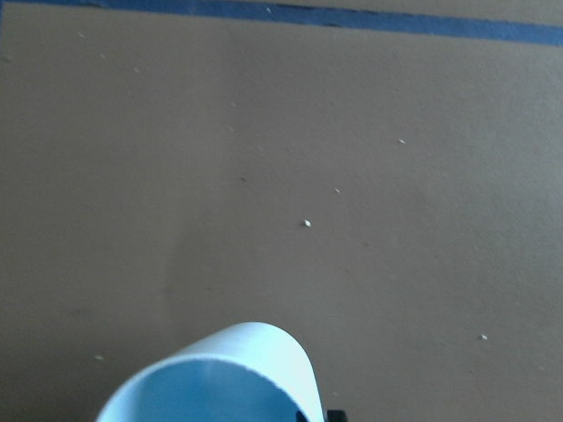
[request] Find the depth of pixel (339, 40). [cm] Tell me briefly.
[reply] Pixel (339, 40) lies at roughly 22.0 cm from the camera.
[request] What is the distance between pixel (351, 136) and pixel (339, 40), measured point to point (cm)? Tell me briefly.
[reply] From pixel (351, 136) to pixel (339, 40) it is 5.1 cm.
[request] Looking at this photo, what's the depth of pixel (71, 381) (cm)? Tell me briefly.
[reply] From the lens, pixel (71, 381) is about 22.7 cm away.
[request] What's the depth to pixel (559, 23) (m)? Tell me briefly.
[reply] The range from the camera to pixel (559, 23) is 0.213 m.
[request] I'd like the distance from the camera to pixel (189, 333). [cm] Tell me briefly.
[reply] The z-distance from the camera to pixel (189, 333) is 22.3 cm.
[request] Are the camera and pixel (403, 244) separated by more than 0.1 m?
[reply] Yes
